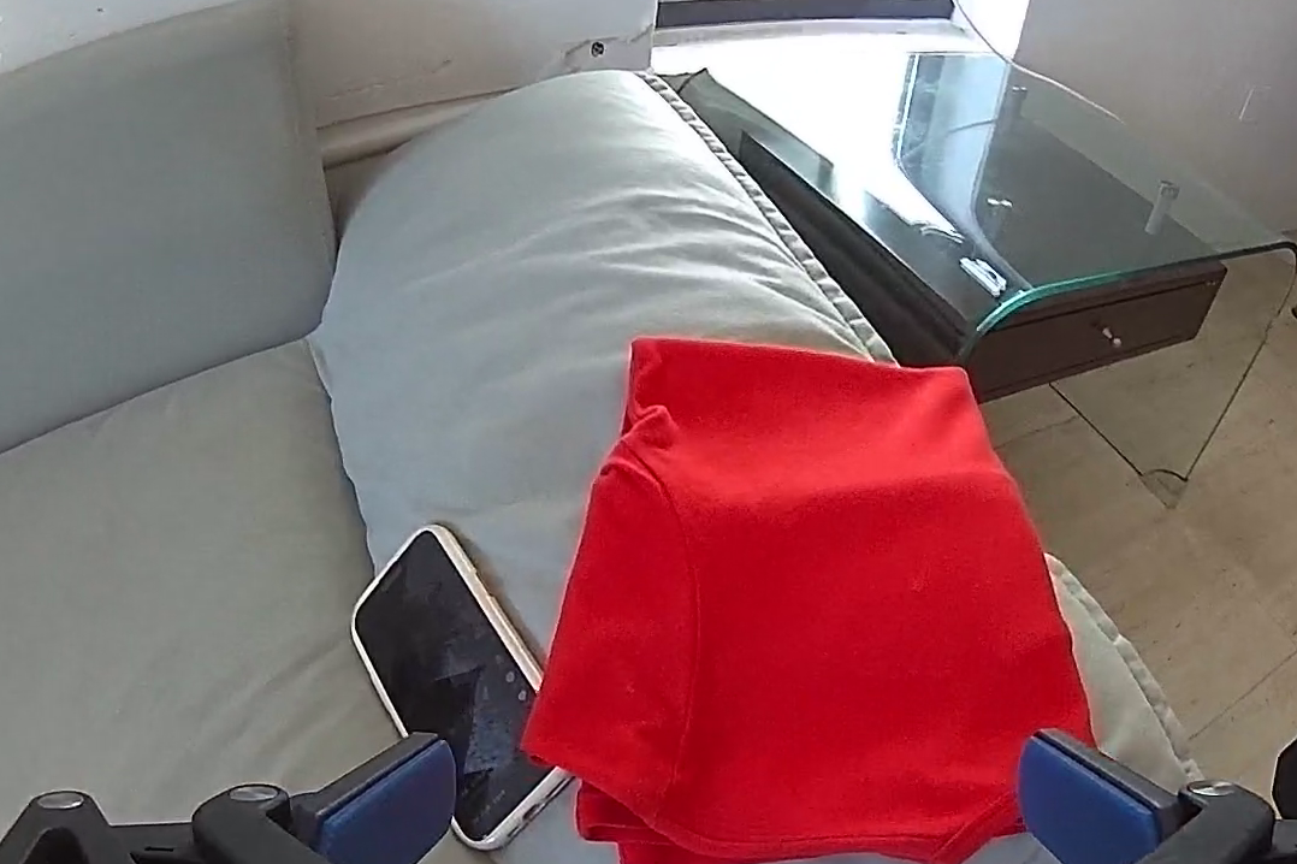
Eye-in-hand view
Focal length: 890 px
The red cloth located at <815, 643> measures 19.7 cm across.
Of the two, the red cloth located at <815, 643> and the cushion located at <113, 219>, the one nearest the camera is the red cloth.
